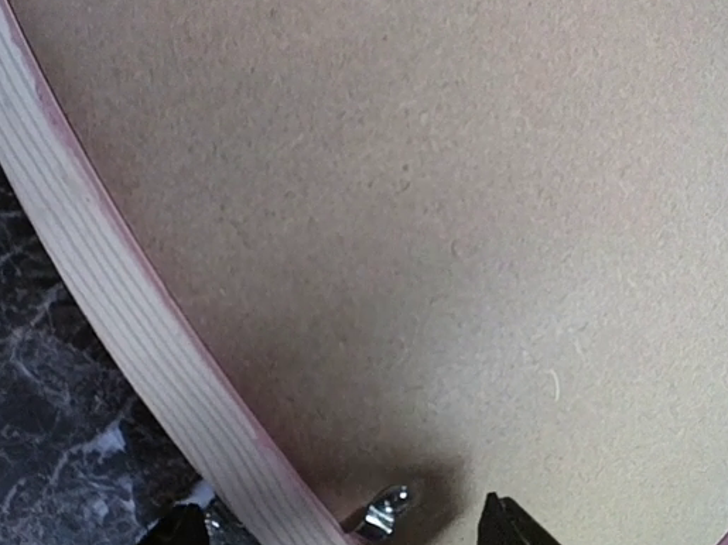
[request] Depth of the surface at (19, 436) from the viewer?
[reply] 9.2 centimeters.
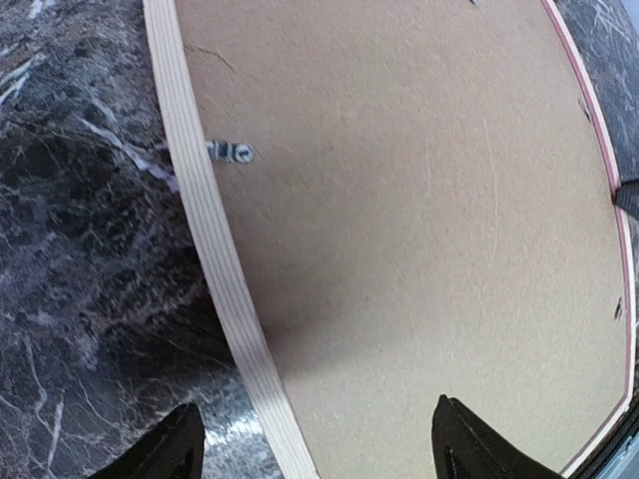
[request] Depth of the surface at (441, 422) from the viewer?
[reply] 8.5 centimeters.
